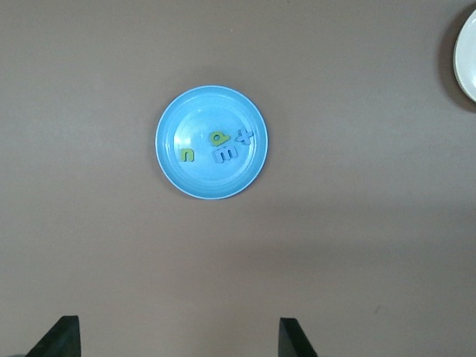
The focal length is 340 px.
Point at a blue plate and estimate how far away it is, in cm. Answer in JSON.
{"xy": [211, 131], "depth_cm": 60.5}
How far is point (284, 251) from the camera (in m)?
0.647
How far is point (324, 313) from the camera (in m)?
0.665
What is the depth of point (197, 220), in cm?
63.7
